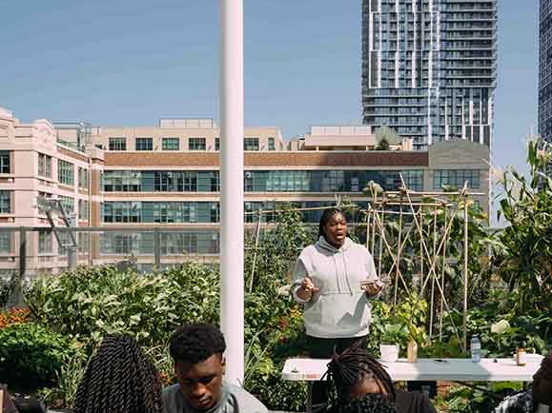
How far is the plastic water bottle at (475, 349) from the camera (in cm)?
546.1
